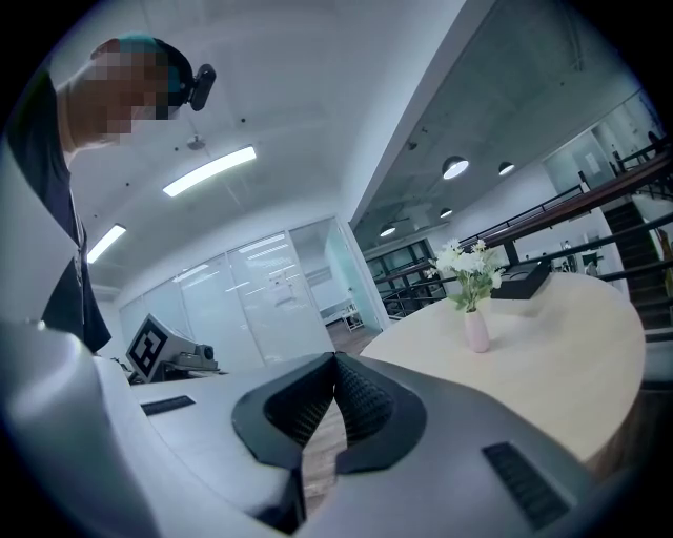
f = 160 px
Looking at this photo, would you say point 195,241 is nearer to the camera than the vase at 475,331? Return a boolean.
false
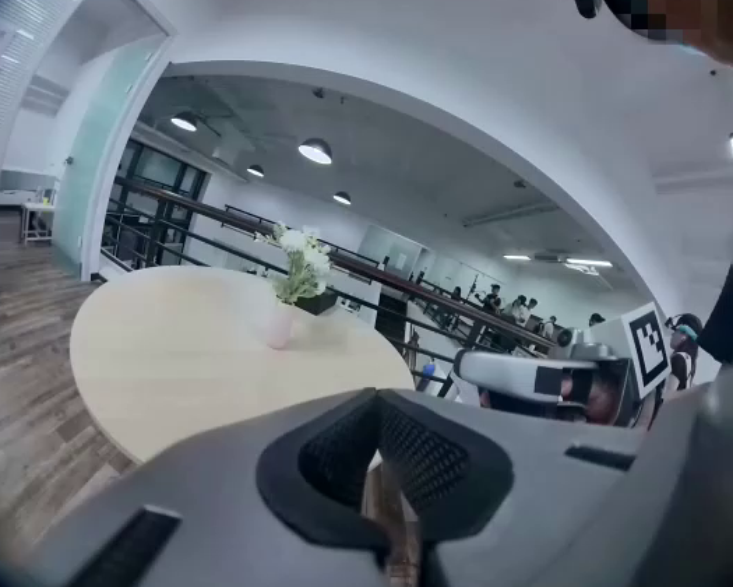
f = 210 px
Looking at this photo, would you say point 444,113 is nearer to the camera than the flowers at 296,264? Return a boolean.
false
